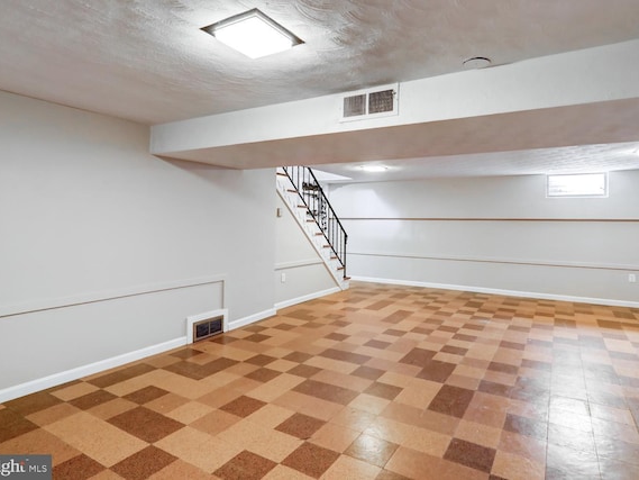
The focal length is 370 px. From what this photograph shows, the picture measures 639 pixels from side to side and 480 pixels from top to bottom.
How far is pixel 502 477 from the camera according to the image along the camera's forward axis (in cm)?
209

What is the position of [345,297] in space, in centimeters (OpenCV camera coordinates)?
(52, 112, 728)

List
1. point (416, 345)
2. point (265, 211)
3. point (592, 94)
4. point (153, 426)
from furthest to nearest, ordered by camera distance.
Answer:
point (265, 211) > point (416, 345) > point (153, 426) > point (592, 94)

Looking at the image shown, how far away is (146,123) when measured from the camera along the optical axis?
381cm

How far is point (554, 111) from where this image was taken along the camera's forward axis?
7.22 feet

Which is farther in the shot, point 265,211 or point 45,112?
point 265,211

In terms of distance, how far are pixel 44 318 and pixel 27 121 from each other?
1.62 metres

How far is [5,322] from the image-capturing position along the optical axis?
301 cm

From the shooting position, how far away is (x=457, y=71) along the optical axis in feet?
7.75

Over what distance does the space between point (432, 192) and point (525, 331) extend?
403 cm

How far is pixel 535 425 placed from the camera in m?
2.65

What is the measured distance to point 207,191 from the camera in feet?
15.2

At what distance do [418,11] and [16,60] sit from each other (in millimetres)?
2398

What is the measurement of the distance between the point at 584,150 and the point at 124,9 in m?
5.31

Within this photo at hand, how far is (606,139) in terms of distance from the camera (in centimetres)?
285

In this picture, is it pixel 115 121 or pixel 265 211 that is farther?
pixel 265 211

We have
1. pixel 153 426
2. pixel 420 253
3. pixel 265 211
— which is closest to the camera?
pixel 153 426

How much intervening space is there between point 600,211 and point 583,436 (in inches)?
221

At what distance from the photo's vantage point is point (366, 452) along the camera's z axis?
2.34 meters

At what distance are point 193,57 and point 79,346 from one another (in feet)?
9.13

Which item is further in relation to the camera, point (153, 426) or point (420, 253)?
point (420, 253)

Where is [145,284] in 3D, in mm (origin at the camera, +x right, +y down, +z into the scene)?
(-1816, 470, 3968)

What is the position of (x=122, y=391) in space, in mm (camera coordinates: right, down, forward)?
(-1649, 1276, 3198)
